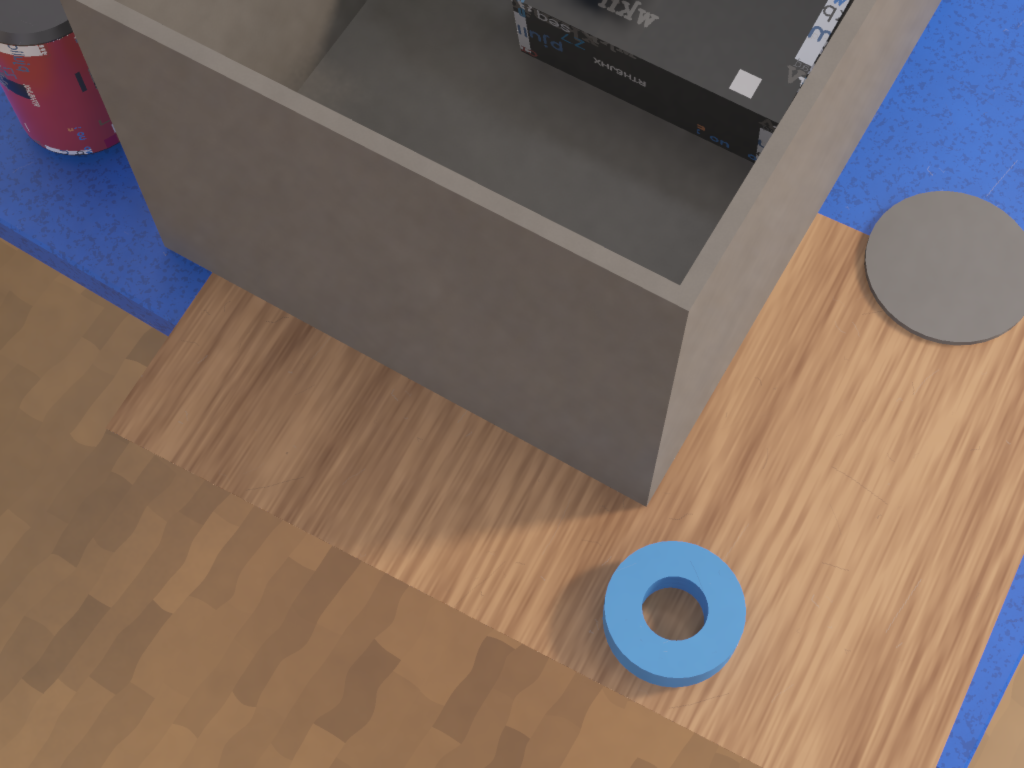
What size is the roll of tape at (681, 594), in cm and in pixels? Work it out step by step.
Physical span ≈ 7.1 cm
Opposite edges: (640, 678), (705, 549)
Span in the image = √((705 - 640)² + (678 - 549)²) = 144 px
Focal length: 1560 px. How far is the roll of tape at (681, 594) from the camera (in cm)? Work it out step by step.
Depth = focal length · physical span / span in the image = 1560 · 7.1 / 144 = 76.9 cm
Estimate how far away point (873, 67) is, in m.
0.76
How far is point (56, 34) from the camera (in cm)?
78.3
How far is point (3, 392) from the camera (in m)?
1.83
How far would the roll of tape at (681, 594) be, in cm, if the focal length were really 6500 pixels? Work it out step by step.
Depth = focal length · physical span / span in the image = 6500 · 7.1 / 144 = 320.5 cm
